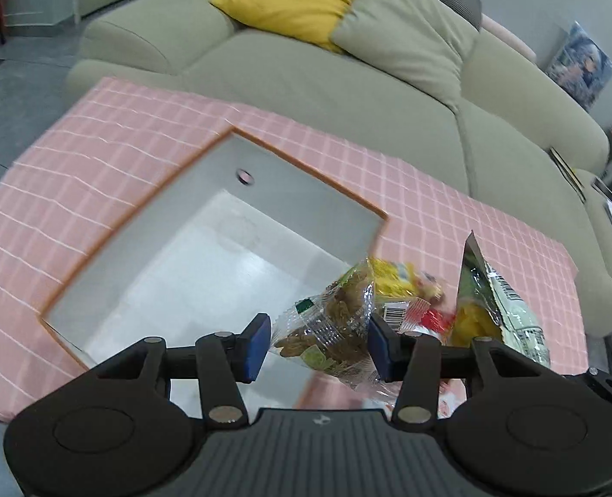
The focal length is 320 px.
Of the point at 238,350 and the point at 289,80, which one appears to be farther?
the point at 289,80

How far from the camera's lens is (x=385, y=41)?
2.391 feet

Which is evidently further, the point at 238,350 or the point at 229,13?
the point at 229,13

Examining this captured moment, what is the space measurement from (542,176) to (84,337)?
47.80 inches

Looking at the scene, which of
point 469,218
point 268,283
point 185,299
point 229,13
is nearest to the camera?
point 185,299

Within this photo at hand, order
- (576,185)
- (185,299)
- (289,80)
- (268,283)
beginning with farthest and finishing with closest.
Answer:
(576,185), (289,80), (268,283), (185,299)

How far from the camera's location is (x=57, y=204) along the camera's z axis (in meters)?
0.33

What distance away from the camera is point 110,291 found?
282mm

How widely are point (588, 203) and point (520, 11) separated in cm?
84.2

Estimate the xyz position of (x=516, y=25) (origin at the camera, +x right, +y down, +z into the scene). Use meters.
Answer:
(0.859, -0.927, 0.866)

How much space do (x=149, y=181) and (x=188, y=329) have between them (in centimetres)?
21.4

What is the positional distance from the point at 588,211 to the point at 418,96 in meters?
0.86

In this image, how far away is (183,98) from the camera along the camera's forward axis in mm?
516

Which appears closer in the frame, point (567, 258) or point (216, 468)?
point (216, 468)

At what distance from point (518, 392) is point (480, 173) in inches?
30.71

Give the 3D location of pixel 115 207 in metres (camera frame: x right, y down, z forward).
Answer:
(-0.247, -0.052, 0.361)

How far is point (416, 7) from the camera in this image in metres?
0.73

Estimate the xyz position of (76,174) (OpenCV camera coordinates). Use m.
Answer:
(-0.328, -0.104, 0.363)

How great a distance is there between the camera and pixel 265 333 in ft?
0.42

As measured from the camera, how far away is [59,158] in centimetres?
36.6

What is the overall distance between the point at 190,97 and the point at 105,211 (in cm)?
29.5

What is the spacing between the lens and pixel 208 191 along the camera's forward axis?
38.8 centimetres

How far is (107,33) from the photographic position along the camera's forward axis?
1.663ft
